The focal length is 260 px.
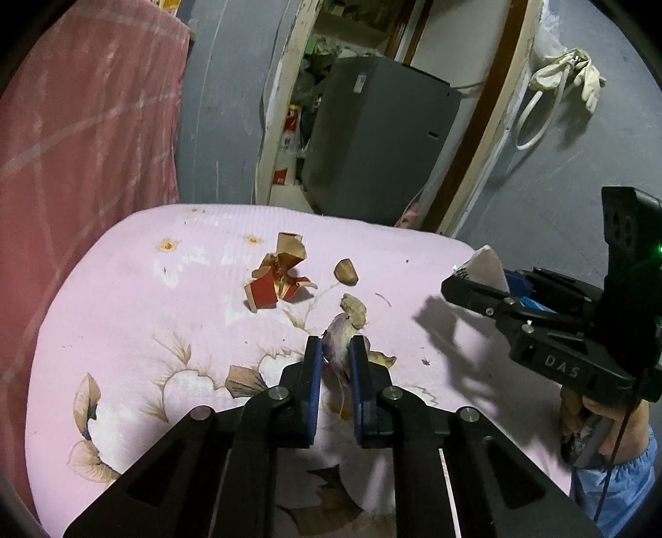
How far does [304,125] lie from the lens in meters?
1.343

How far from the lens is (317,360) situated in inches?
3.95

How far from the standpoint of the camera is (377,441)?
6.4 centimetres

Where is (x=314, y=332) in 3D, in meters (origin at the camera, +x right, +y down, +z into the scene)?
(-0.011, 0.033, 0.156)

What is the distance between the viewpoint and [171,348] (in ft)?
0.353

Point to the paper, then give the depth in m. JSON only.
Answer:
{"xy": [484, 265], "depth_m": 0.135}

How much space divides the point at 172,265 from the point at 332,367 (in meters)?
0.121

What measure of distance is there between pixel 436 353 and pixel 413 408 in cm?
10.4

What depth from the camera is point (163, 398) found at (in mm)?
86

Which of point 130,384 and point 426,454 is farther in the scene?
point 130,384

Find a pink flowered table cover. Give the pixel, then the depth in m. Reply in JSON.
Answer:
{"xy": [124, 315], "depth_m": 0.108}

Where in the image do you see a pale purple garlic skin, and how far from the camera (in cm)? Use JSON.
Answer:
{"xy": [337, 337], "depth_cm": 12.6}

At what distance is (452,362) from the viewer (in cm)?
15.7

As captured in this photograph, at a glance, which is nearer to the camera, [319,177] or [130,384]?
[130,384]

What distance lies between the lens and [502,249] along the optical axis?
0.807 meters

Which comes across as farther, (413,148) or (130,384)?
(413,148)

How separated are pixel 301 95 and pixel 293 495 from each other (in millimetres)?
1669

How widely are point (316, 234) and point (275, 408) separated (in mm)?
183

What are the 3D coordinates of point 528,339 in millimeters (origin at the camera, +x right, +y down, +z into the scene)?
(92, 29, 91)

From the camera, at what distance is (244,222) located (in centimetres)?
20.7
